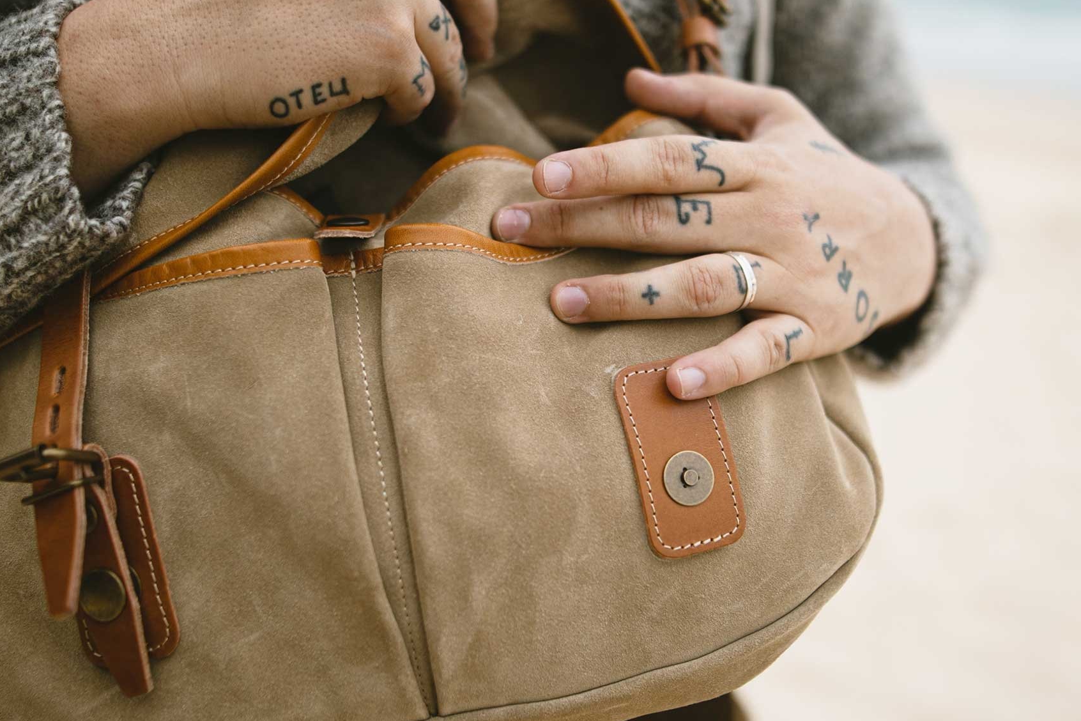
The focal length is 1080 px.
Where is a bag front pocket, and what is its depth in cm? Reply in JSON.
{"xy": [215, 533], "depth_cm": 38.0}
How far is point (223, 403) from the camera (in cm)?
38.2
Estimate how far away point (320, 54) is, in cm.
39.5
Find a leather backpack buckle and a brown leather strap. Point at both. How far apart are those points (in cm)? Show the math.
Leather backpack buckle: at (46, 469), depth: about 35.6 cm
Brown leather strap: at (82, 502), depth: about 36.2 cm
Difference across the image: about 1.5 cm
Depth difference = 36.2 - 35.6 = 0.6 cm
Distance = sqrt(difference across the image^2 + depth difference^2) = sqrt(1.5^2 + 0.6^2) = 1.6 cm
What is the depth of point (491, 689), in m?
0.383
